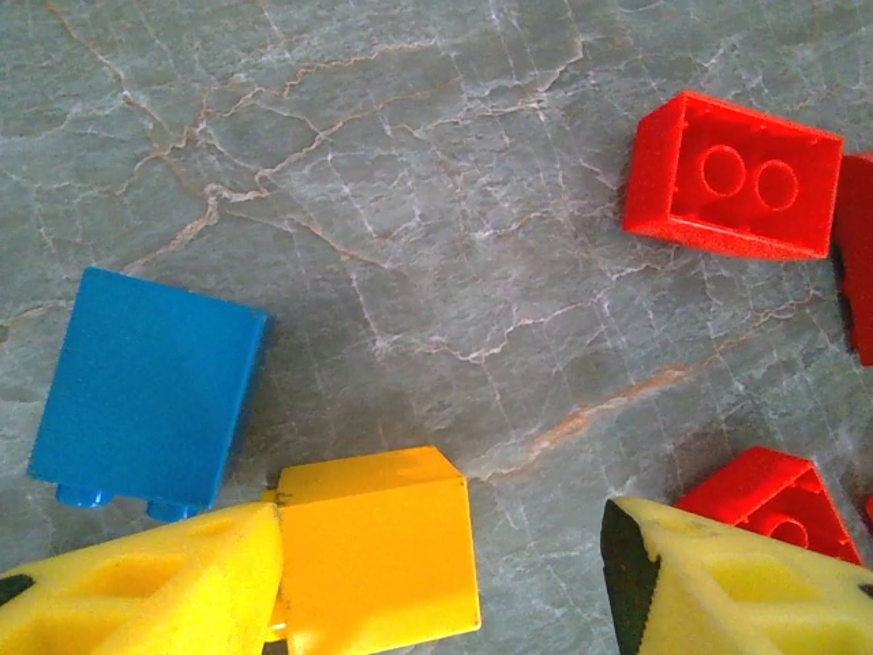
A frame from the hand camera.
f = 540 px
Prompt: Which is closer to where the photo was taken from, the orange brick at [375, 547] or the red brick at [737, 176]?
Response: The orange brick.

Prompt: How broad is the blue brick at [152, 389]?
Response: 3.2 centimetres.

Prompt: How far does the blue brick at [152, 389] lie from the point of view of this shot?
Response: 9.6 centimetres.

